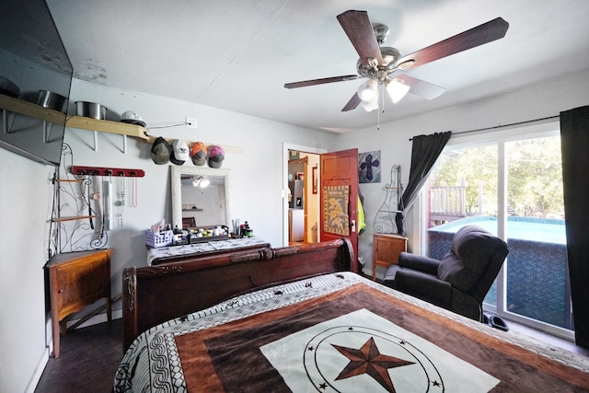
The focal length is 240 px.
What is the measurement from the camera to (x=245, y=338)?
111 centimetres

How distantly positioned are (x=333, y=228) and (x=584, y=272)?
267 cm

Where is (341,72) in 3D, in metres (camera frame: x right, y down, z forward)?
(0.42, -1.11, 2.13)

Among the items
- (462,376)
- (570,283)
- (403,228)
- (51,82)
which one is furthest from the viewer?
(403,228)

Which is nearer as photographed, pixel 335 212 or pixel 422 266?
pixel 422 266

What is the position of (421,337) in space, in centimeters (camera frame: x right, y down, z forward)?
(60, 67, 112)

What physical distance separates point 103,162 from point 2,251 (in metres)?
1.41

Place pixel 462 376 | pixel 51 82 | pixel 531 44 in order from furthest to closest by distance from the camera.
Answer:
1. pixel 531 44
2. pixel 51 82
3. pixel 462 376

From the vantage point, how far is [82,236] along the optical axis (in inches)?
91.9

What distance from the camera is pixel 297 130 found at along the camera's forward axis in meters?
3.94

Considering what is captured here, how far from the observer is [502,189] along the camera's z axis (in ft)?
8.80

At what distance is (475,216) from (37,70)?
4073mm

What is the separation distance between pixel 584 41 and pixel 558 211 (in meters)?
1.55

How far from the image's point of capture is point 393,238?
3283mm

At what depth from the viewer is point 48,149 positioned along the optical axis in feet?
5.32

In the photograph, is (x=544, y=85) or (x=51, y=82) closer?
(x=51, y=82)

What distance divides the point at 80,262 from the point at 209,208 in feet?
4.21

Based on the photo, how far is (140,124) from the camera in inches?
96.9

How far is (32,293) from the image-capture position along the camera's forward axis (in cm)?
163

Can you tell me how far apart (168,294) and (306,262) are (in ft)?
3.28

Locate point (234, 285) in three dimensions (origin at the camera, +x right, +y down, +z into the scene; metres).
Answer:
(-0.41, 0.61, 1.62)

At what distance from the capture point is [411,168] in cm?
332
